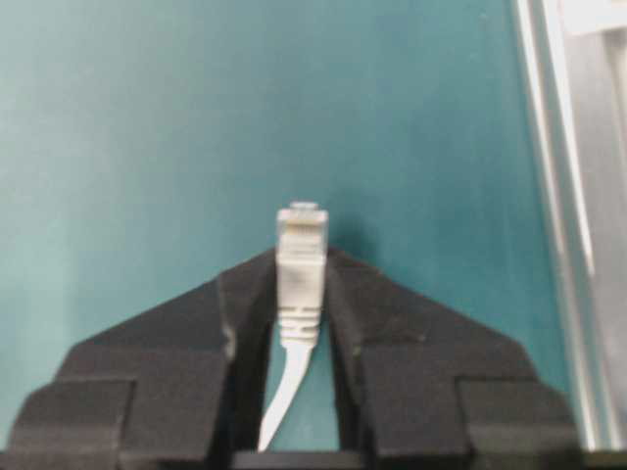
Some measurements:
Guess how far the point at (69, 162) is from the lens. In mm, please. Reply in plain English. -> Looks like 172 mm.
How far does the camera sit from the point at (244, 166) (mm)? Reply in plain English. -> The depth is 167 mm.
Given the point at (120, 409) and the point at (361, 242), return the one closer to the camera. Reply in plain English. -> The point at (120, 409), I think.
